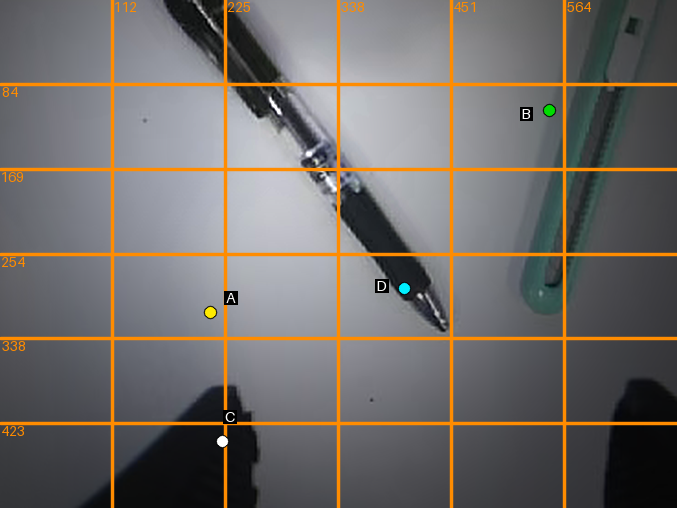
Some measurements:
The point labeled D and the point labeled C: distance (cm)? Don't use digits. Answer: Nineteen centimetres.
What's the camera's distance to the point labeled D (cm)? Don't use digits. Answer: Twenty-nine centimetres.
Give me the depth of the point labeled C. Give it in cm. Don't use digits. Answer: Ten centimetres.
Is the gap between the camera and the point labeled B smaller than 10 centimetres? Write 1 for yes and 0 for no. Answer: 0
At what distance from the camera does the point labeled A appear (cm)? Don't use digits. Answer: Twenty-nine centimetres.
